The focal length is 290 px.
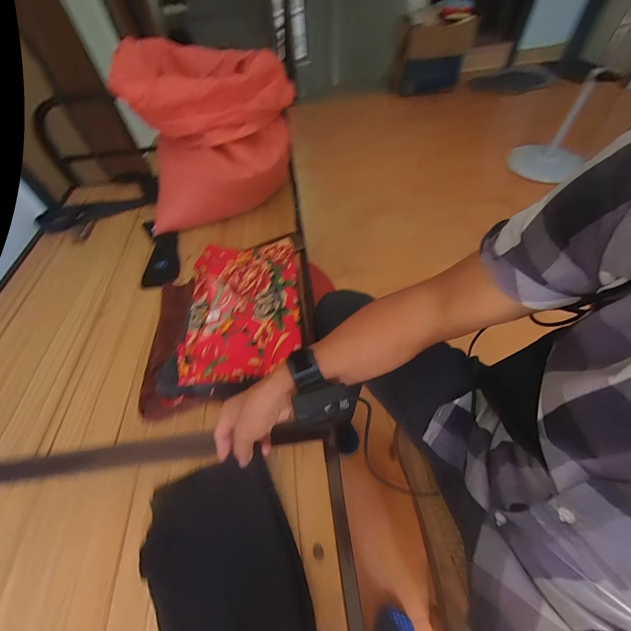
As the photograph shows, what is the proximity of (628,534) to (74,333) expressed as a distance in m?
0.89

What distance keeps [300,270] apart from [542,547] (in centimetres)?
59.4

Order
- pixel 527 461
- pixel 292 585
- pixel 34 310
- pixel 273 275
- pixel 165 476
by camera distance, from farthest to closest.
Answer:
1. pixel 34 310
2. pixel 273 275
3. pixel 165 476
4. pixel 292 585
5. pixel 527 461

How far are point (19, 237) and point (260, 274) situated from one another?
0.87 m

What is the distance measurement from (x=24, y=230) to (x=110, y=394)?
0.71m

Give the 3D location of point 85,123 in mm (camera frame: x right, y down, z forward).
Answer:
(-839, -700, 1053)

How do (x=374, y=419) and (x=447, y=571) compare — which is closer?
(x=447, y=571)

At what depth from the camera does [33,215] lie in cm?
90.0

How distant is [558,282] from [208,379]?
1.535 feet

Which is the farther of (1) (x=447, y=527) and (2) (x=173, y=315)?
(2) (x=173, y=315)

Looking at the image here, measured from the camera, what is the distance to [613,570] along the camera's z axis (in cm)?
22.4

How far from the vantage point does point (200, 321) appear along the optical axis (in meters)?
0.54

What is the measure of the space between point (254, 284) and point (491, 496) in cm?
49.2

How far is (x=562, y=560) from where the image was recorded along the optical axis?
10.56 inches

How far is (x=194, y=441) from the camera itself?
1.563ft

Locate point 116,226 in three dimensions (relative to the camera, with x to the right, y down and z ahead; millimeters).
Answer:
(-579, -259, 837)

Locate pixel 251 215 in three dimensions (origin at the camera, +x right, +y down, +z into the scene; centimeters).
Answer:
(-18.8, -29.4, 85.3)

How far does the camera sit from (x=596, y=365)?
0.759 feet

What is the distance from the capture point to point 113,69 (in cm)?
59.5

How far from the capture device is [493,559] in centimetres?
32.3

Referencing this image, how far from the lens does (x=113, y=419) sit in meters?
0.56

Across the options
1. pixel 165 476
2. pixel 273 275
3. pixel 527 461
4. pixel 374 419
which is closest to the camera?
pixel 527 461

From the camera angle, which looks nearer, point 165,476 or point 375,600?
point 165,476
